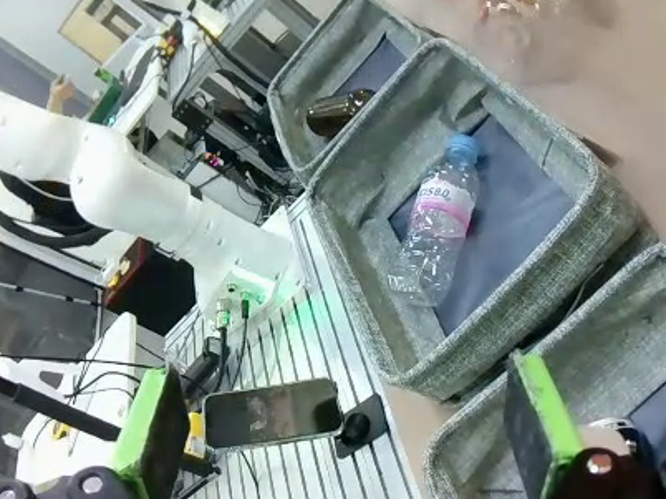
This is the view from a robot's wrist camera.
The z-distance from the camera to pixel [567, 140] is 39.0 centimetres.
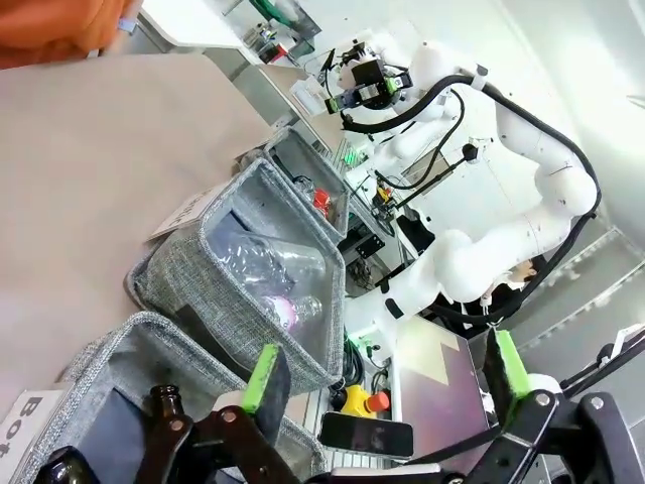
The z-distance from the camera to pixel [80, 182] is 33.9 centimetres.
